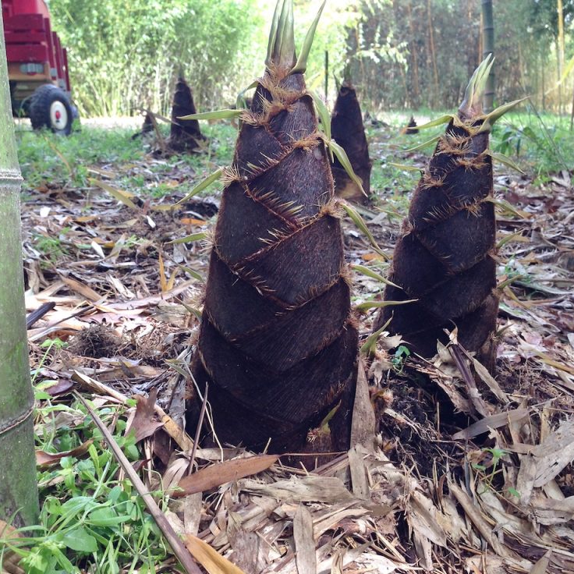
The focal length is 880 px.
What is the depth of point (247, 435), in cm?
102.9
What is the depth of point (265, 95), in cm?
99.3
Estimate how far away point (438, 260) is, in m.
1.116
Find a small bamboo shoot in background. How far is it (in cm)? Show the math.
Position in the image: (350, 143)
Edge pixels: (345, 76), (355, 201)
Apparent size = √((355 - 345)² + (201 - 76)²) = 125 px
True size ≈ 29.0 cm
Distance from the camera = focal length · true size / apparent size = 880 · 29.0 / 125 = 204.2 cm
